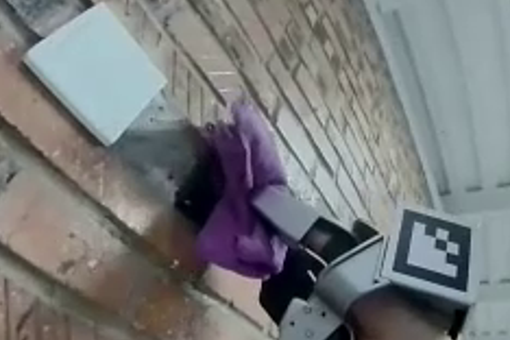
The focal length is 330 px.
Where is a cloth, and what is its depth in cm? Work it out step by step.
Location: (236, 240)
Edge pixels: (239, 273), (254, 110)
Size in pixels = sqrt((254 - 239)^2 + (273 - 110)^2) = 164 px
Real size ≈ 14.5 cm
Depth = focal length * real size / size in pixels = 330 * 14.5 / 164 = 29.2 cm
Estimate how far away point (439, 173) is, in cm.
186.6
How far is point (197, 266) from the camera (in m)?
0.294
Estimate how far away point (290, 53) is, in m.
0.513
